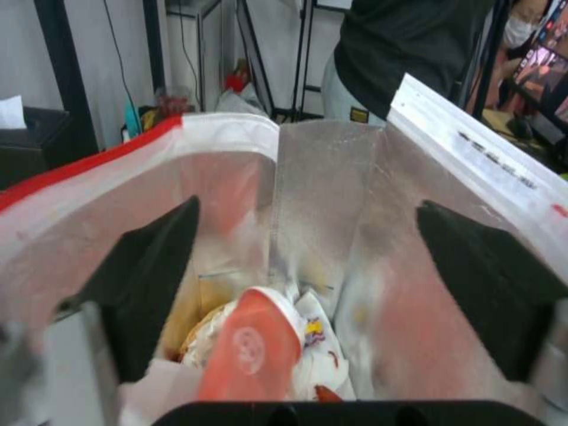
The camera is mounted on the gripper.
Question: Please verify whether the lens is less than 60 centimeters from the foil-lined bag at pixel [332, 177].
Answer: yes

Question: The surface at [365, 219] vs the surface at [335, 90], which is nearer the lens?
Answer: surface at [365, 219]

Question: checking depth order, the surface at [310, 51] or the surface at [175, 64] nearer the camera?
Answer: surface at [175, 64]

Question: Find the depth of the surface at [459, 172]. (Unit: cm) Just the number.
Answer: 23.3

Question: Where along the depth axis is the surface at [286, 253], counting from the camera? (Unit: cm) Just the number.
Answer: 35.1

